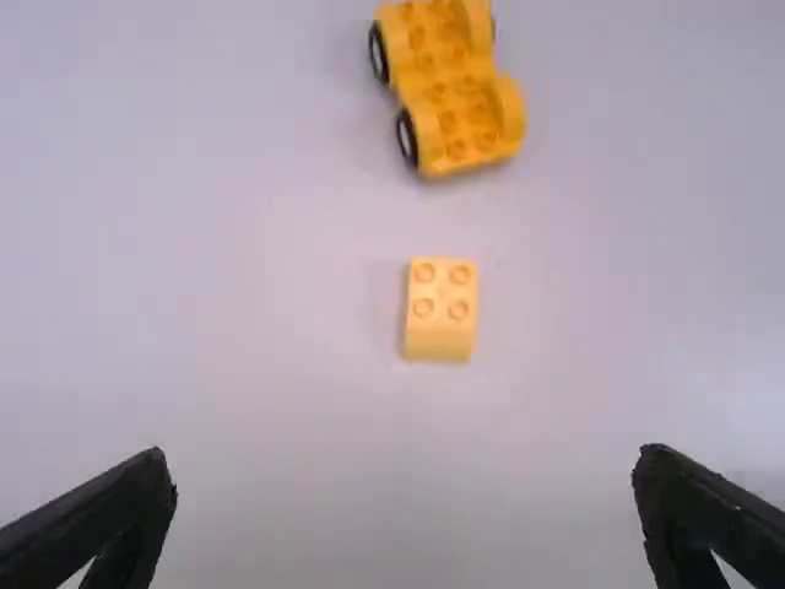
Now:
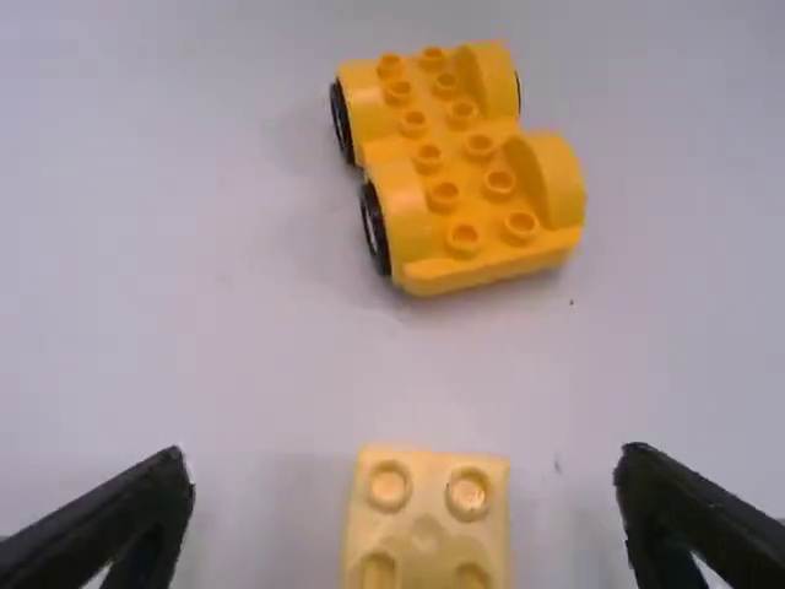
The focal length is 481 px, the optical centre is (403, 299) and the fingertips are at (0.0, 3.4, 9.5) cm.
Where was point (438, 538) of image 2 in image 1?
[447, 292]
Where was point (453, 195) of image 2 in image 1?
[453, 119]
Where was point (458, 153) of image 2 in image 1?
[455, 88]
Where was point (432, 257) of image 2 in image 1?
[441, 159]
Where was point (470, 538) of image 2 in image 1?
[461, 291]
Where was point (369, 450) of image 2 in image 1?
[416, 259]
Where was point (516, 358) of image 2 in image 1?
[481, 213]
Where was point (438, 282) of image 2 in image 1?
[443, 174]
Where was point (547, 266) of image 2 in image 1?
[501, 161]
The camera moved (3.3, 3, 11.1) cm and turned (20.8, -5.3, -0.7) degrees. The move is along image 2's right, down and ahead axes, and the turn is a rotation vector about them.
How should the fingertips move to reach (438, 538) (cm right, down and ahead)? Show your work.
In image 1: (447, 292)
Lens distortion: small
Corrected for the turn = (447, 292) rotated by (-20.8, 5.3, 0.7) degrees = (496, 476)
Disparity in y = 476 - 538 = -62 px
Pixels from centre = 476 - 299 = 177 px
Depth = (focal length * move down - pixels from centre * move ahead) / disparity = (481 * 3 - 177 * 11.1) / (-62) = (1443 - 1964.7) / (-62) = -521.7 / (-62) = 8.4 cm
Right of the camera = (x - centre x) * depth / focal length = (438 - 403) * 8.4 / 481 = 0.6 cm
Down from the camera = (y - centre y) * depth / focal length = (538 - 299) * 8.4 / 481 = 4.2 cm
Offset = (right, down, depth) - fingertips = (0.6, 4.2, 8.4) - (0.0, 3.4, 9.5) = (0.6, 0.8, -1.1) cm
Is that point where the fingertips would close? yes
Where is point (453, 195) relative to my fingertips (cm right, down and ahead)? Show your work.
In image 1: (453, 119)
Lens distortion: small
Corrected for the turn = (453, 119) rotated by (-20.8, 5.3, 0.7) degrees = (495, 301)
Disparity in y = 301 - 195 = 106 px
Pixels from centre = 301 - 299 = 2 px
Depth = (focal length * move down - pixels from centre * move ahead) / disparity = (481 * 3 - 2 * 11.1) / 106 = (1443 - 22.2) / 106 = 1420.8 / 106 = 13.4 cm
Right of the camera = (x - centre x) * depth / focal length = (453 - 403) * 13.4 / 481 = 1.4 cm
Down from the camera = (y - centre y) * depth / focal length = (195 - 299) * 13.4 / 481 = -2.9 cm
Offset = (right, down, depth) - fingertips = (1.4, -2.9, 13.4) - (0.0, 3.4, 9.5) = (1.4, -6.3, 3.9) cm
Is that point where the fingertips would close? no
